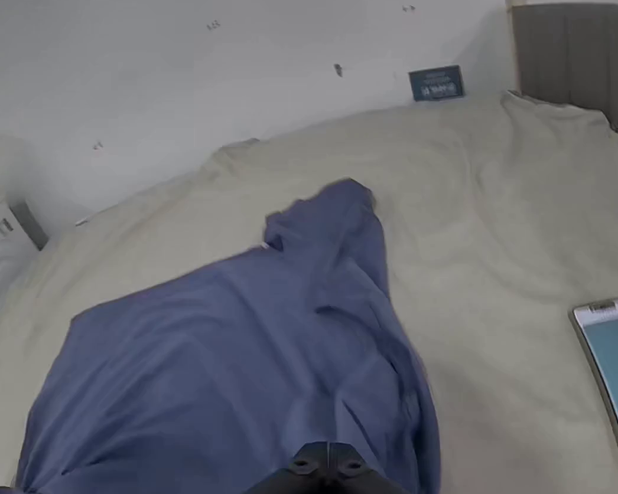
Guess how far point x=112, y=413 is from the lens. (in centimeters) 33.7 cm or so.
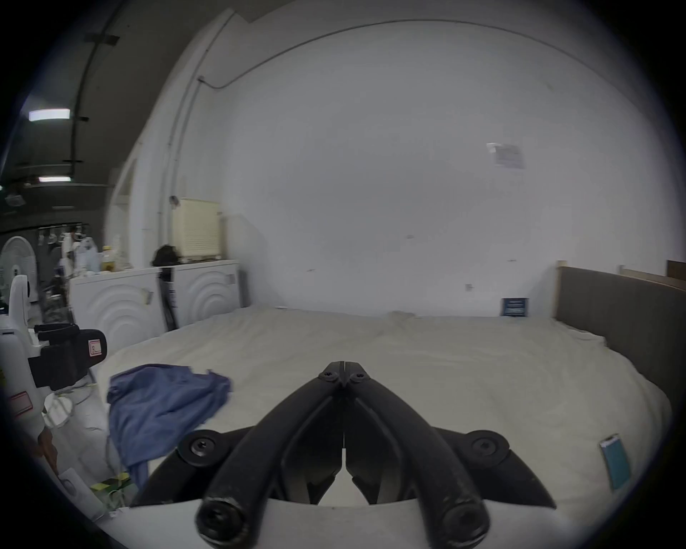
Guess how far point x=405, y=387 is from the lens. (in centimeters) 47.7 cm or so.
